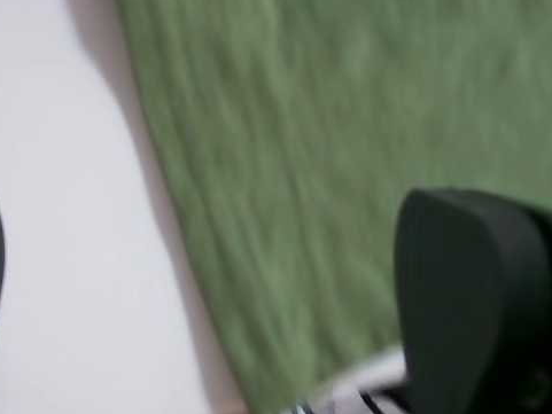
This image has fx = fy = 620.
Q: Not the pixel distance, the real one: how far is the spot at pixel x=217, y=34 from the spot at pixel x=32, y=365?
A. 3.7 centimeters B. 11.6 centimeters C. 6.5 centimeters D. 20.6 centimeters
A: B. 11.6 centimeters
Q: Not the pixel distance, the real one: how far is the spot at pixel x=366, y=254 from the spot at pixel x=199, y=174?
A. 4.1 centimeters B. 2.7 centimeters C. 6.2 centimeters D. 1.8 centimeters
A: C. 6.2 centimeters
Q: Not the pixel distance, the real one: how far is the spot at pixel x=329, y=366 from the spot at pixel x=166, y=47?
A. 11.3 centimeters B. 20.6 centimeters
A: A. 11.3 centimeters
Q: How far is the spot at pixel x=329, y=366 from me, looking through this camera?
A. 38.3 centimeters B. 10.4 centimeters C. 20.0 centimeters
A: C. 20.0 centimeters
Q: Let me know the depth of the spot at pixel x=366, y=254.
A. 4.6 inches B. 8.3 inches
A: B. 8.3 inches
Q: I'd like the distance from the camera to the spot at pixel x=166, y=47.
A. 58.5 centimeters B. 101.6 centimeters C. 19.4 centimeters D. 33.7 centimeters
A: C. 19.4 centimeters
